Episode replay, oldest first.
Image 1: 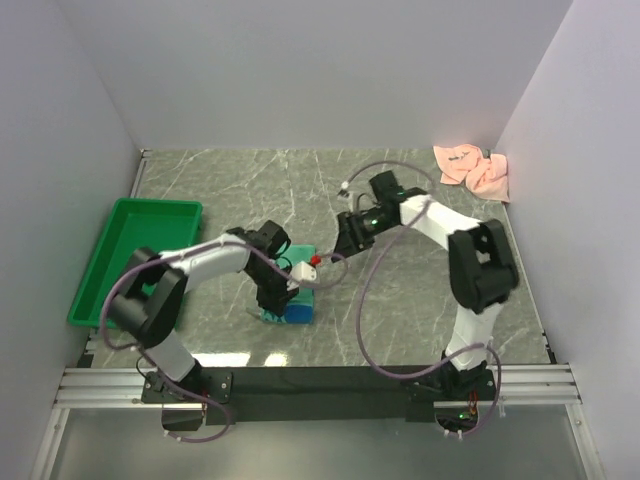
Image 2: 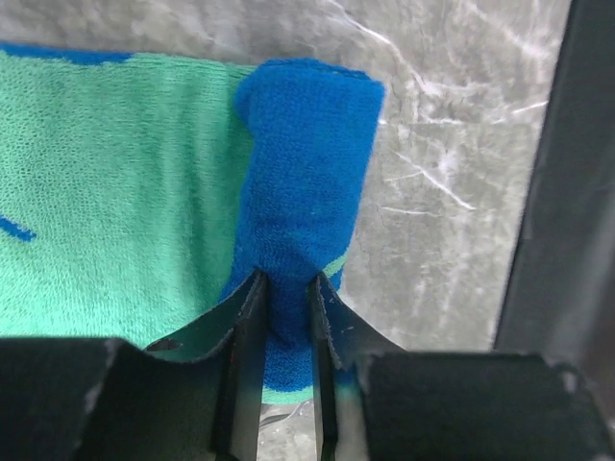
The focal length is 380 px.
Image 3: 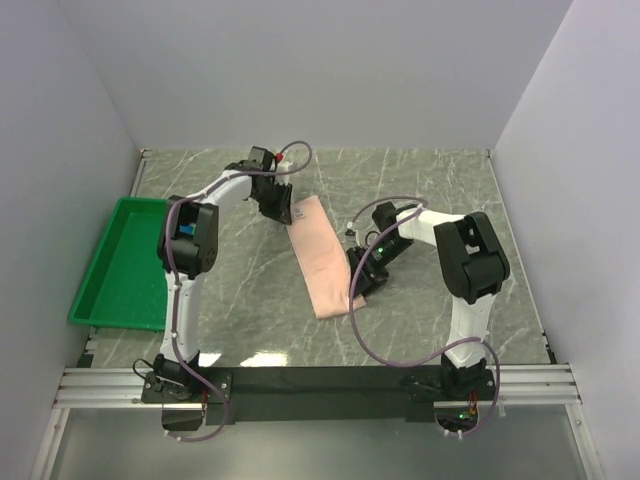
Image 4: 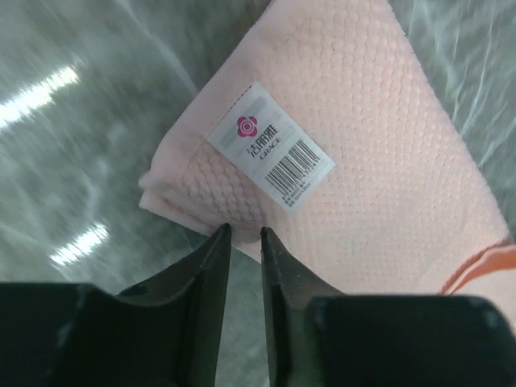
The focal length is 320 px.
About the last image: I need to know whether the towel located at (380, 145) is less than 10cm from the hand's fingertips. Yes
